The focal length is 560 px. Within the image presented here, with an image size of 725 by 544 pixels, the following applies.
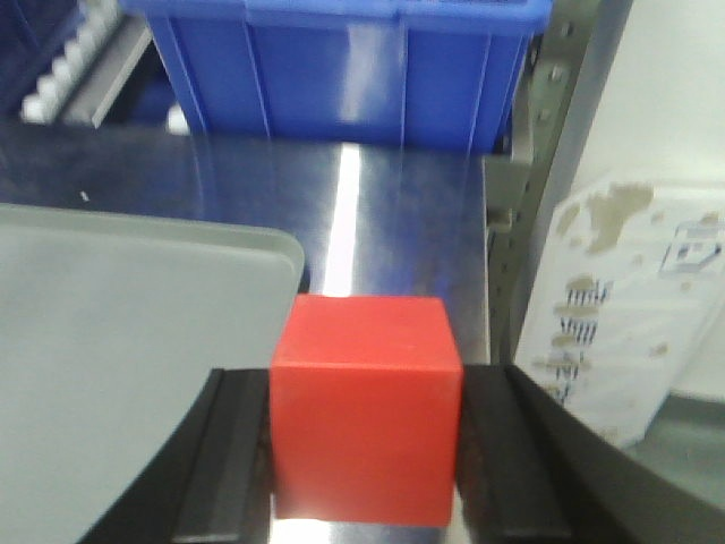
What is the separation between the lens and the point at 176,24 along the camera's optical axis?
0.468 meters

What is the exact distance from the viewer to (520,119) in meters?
0.556

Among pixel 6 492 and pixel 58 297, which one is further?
pixel 58 297

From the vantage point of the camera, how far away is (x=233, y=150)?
531 millimetres

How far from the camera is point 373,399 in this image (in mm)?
101

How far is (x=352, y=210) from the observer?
0.473 metres

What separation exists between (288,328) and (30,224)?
0.414 metres

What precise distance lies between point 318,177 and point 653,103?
0.441m

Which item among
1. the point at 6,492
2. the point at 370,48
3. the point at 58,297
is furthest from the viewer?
the point at 370,48

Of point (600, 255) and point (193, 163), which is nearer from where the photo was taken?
point (193, 163)

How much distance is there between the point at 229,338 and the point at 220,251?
83mm

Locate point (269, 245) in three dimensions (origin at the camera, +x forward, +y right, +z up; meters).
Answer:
(0.427, -0.072, 0.007)

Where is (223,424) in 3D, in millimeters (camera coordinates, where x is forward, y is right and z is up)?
(96, -24, -29)

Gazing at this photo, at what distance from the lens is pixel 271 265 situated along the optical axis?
421 mm

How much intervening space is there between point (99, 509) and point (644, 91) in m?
0.685

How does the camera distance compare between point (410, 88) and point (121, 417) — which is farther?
point (410, 88)

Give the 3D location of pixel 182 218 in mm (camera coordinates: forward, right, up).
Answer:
(462, -148, 30)

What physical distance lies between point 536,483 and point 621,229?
31.44 inches

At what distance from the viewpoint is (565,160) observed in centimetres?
79.6

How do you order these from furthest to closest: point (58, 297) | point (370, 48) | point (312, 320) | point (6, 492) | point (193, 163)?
point (193, 163) → point (370, 48) → point (58, 297) → point (6, 492) → point (312, 320)

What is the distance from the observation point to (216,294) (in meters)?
0.402

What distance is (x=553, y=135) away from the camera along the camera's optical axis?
65.0cm

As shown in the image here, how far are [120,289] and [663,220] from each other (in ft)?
2.329
